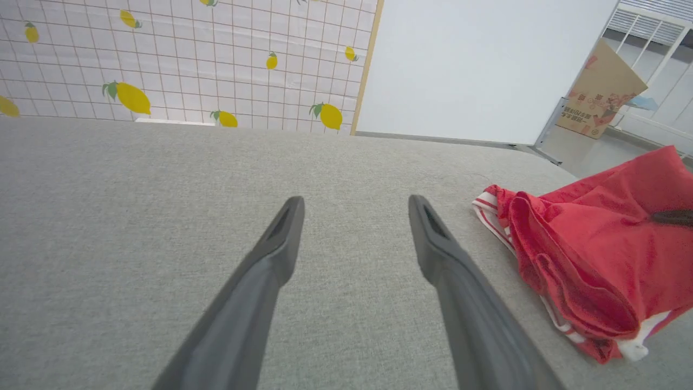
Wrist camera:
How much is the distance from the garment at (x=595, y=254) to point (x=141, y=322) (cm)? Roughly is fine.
35 cm
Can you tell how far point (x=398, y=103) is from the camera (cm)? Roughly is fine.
116 cm
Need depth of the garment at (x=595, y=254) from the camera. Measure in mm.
228 mm
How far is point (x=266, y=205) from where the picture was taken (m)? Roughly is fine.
0.25 m
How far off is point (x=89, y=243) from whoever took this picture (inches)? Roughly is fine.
7 in
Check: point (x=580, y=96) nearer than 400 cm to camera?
Yes
